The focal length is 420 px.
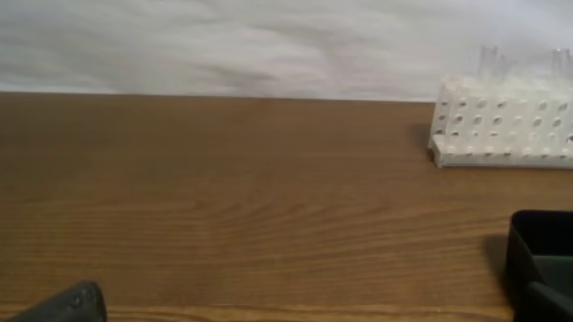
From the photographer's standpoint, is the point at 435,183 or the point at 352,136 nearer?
the point at 435,183

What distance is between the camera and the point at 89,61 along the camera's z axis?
62.2 cm

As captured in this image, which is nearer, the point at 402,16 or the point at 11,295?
the point at 11,295

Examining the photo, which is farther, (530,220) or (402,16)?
(402,16)

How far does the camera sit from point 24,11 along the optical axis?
0.586 m

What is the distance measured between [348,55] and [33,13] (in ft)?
1.449

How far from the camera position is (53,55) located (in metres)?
0.620

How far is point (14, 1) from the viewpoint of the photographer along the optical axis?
1.905ft

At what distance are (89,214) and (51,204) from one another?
45 mm

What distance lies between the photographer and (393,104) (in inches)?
24.58

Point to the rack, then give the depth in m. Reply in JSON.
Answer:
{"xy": [521, 123], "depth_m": 0.443}

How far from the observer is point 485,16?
0.564 m

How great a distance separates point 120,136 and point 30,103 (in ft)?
0.625

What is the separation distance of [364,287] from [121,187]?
26.5 centimetres

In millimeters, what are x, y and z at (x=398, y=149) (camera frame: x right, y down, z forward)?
(137, -14, 510)

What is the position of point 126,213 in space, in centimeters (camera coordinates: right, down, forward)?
(-14.9, 4.9, 40.3)

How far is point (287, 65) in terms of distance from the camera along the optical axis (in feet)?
2.014

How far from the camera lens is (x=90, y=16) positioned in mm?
587
